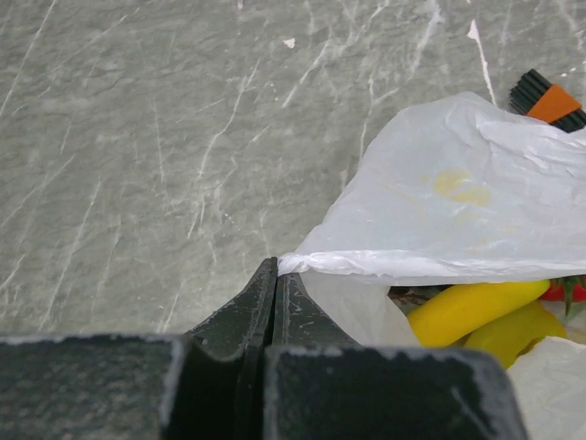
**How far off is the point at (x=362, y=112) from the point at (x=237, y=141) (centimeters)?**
11.9 cm.

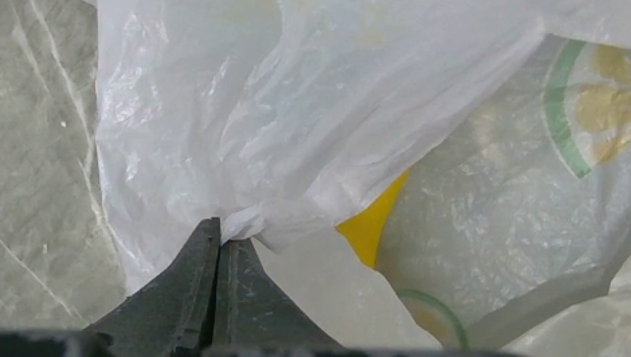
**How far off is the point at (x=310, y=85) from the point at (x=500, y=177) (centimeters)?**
14.7 cm.

